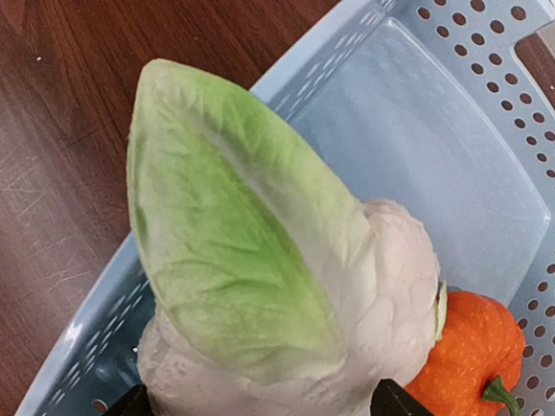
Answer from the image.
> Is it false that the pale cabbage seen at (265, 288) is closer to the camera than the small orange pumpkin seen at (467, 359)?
no
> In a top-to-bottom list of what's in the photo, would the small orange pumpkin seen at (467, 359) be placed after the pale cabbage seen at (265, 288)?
yes
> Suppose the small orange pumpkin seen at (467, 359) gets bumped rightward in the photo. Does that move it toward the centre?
no
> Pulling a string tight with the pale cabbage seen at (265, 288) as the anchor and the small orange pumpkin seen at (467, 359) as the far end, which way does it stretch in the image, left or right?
right
